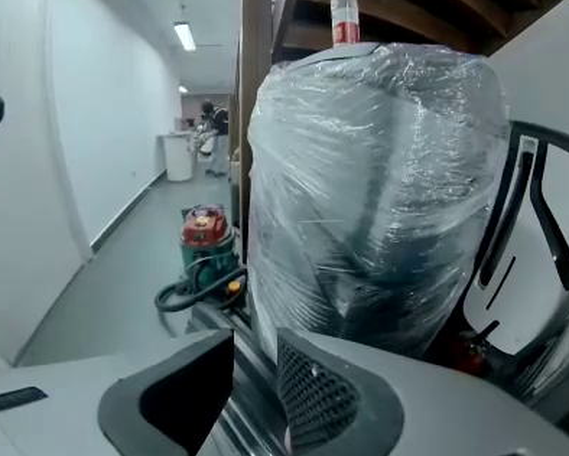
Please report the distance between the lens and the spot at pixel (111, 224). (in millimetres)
1586 millimetres.
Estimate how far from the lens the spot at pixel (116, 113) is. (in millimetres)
1601 millimetres.
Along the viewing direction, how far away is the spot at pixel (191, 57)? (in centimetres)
331.4 centimetres.
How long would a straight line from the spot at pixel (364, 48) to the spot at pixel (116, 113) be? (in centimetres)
235.2 centimetres.
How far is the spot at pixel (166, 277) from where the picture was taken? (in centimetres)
124.5 centimetres.
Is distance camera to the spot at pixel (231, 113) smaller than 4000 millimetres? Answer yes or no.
Yes.
